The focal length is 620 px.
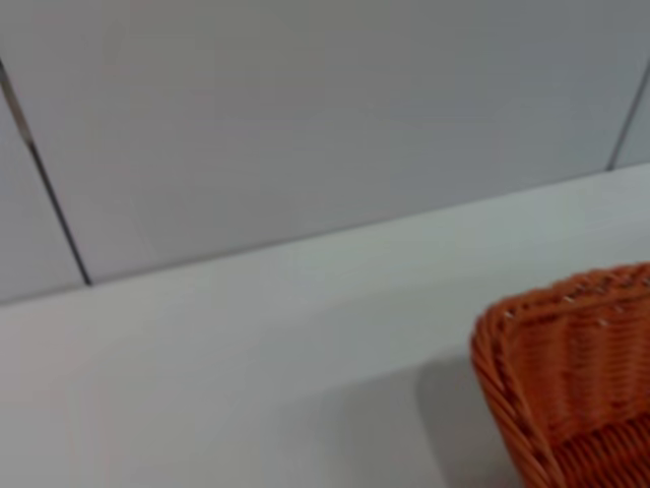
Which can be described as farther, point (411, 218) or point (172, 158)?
point (411, 218)

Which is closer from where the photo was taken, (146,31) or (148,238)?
(146,31)

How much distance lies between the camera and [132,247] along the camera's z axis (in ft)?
1.610

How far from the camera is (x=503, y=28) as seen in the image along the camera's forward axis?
454 millimetres

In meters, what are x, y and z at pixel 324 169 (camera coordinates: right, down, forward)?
(0.005, -0.062, 0.494)

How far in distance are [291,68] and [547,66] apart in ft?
0.686

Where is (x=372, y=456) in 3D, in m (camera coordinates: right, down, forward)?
(0.034, 0.131, 0.388)

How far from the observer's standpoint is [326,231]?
0.541 metres

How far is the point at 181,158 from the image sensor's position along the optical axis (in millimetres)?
447

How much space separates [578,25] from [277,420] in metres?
0.364

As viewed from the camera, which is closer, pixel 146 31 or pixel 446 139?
pixel 146 31

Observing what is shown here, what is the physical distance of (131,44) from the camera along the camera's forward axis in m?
0.381

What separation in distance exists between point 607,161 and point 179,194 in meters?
0.395

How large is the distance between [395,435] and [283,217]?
0.203 metres

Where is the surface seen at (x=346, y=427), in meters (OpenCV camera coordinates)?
(0.019, 0.118, 0.403)

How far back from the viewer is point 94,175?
43.6cm

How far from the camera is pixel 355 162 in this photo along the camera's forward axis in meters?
0.499

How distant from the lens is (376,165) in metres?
0.508

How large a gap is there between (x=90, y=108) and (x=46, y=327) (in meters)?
0.177

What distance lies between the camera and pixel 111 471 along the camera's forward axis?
1.262 ft

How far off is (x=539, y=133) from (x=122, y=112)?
13.54 inches
